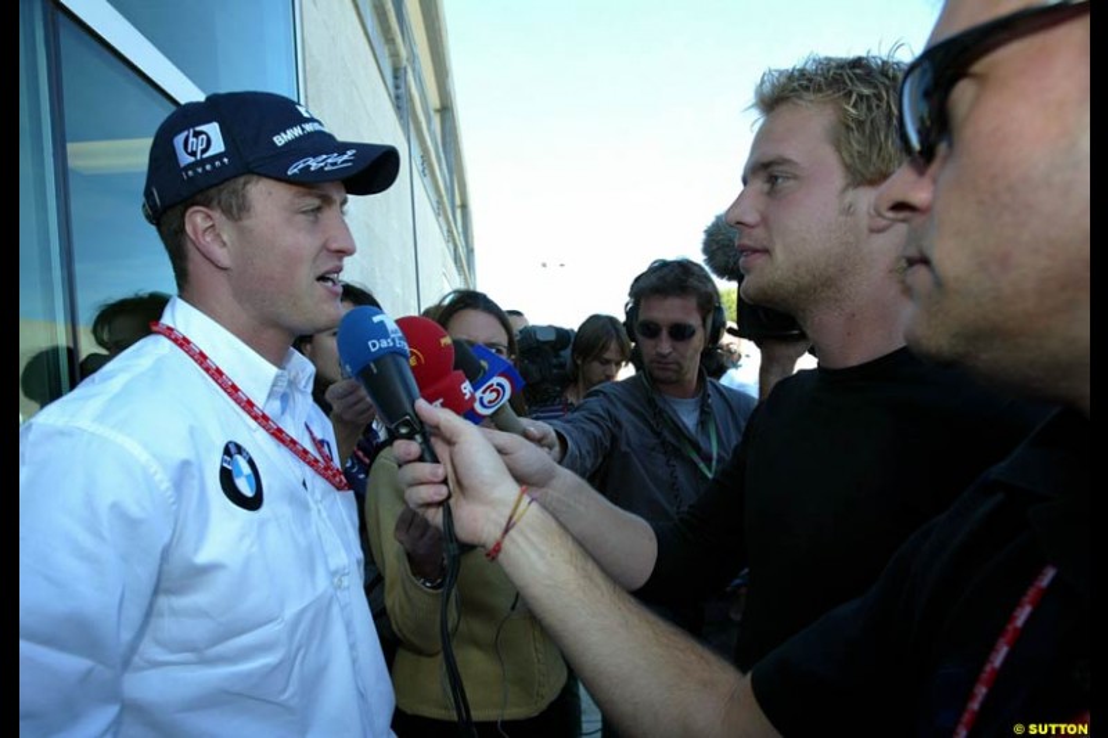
Does a 300 mm opening suffice to grasp the man wearing sunglasses at [658, 414] across its width? Yes or no?

No.

What does the red lanyard at [258, 411] measure across? (in millimeters) Just the number.

13

Which object lies further away from the lens, the black cable at [445, 625] or the blue baseball cap?

blue baseball cap

How long is the blue baseball cap in actual size? (in millimeters) Just the number.

270

